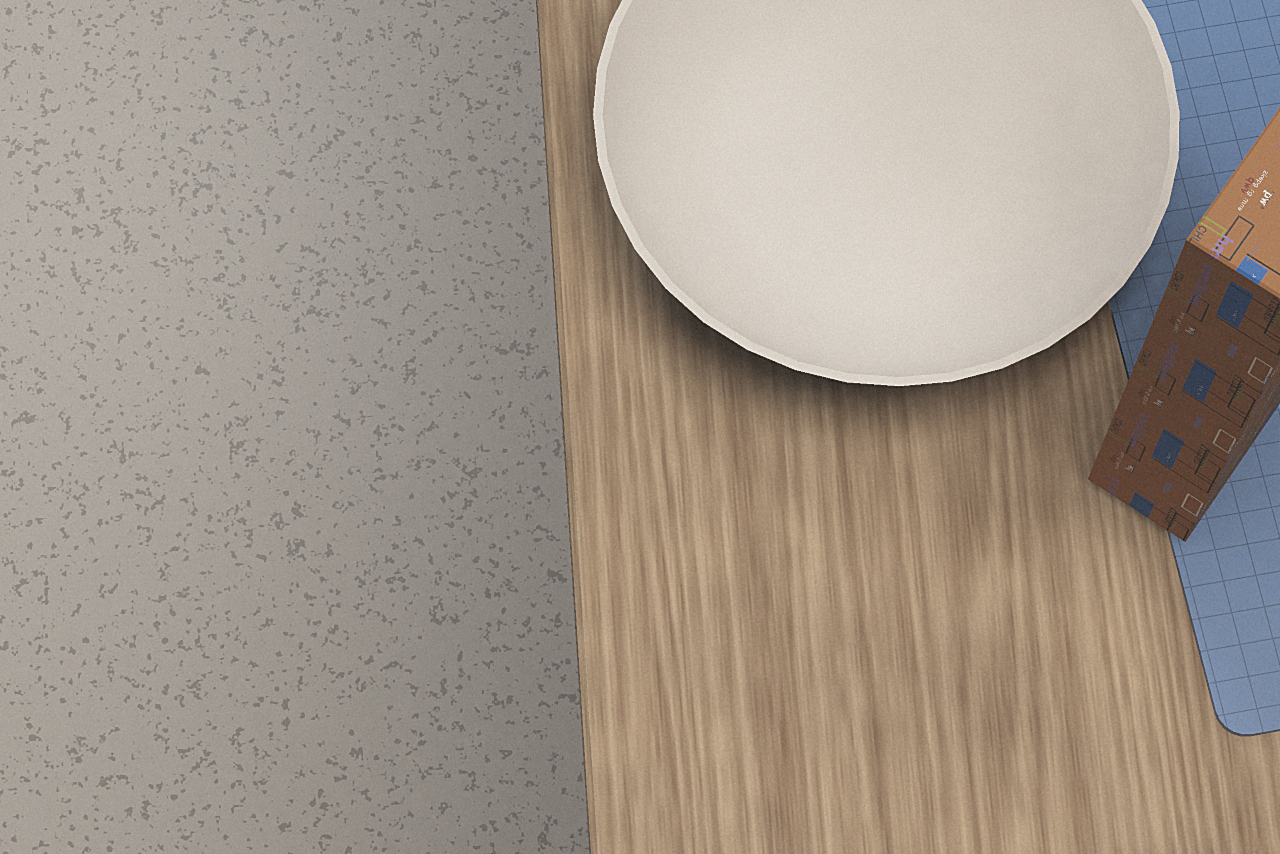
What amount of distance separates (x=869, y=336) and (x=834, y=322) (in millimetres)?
13

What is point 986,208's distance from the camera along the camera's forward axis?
113.0 cm

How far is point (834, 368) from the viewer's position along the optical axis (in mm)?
1074

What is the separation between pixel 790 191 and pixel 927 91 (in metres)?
0.059

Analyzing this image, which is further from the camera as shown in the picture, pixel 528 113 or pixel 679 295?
pixel 528 113

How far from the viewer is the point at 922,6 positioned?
115.2 cm

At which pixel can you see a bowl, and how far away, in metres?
(888, 171), 1.134 metres

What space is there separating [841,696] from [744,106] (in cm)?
20.2

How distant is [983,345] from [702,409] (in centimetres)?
9.2

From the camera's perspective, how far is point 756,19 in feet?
3.760

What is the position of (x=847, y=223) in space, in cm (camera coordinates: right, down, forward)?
(6.8, -6.6, 112.7)

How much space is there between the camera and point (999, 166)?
3.725 ft

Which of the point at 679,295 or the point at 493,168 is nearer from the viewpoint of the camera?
the point at 679,295

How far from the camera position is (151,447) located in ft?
5.890

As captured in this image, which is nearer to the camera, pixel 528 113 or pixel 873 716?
pixel 873 716

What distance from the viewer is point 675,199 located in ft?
3.664

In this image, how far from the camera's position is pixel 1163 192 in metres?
1.095

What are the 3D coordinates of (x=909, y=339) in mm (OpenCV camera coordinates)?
(86, -28, 1102)
